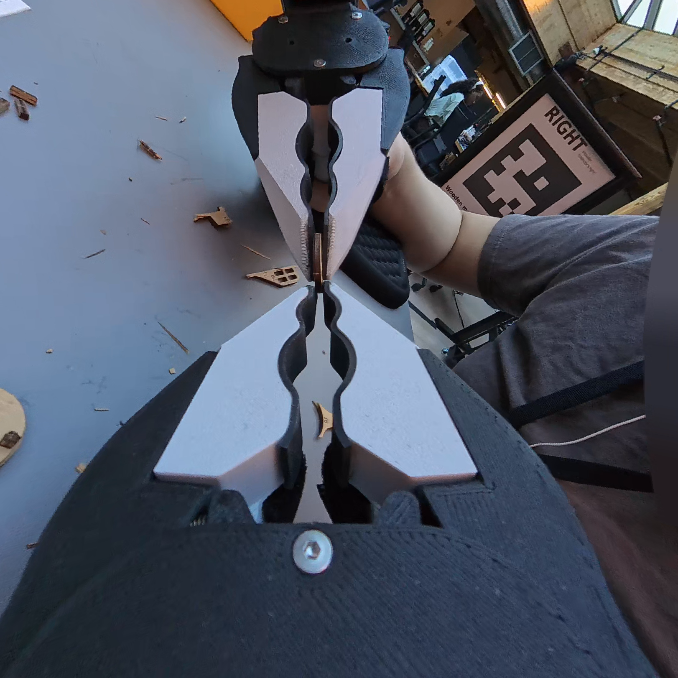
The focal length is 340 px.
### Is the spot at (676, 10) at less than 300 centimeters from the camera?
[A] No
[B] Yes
[A]

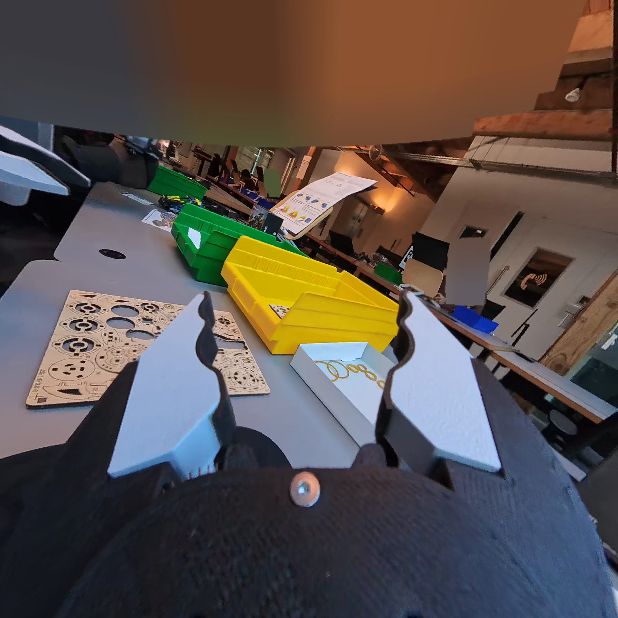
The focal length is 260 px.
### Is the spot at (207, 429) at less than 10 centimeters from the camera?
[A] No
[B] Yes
[B]

